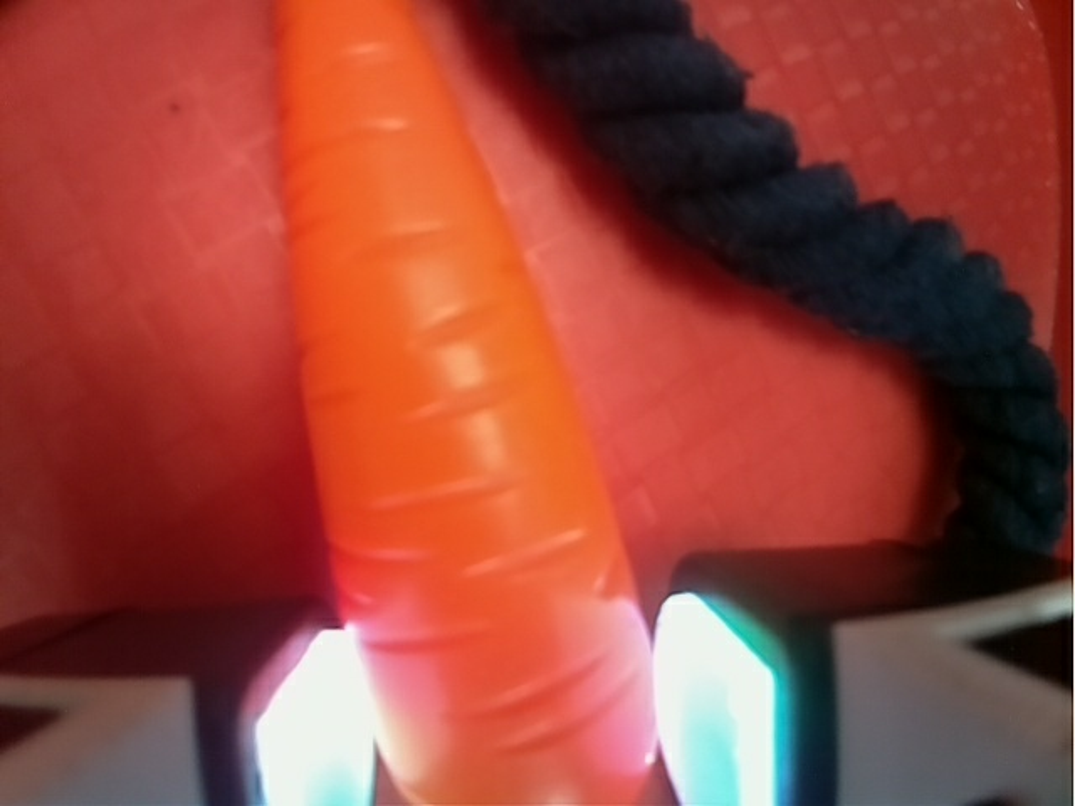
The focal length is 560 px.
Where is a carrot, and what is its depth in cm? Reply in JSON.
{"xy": [487, 588], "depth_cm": 4.6}
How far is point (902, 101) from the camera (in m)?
0.087
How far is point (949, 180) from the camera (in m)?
0.092
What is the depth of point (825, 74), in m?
0.082
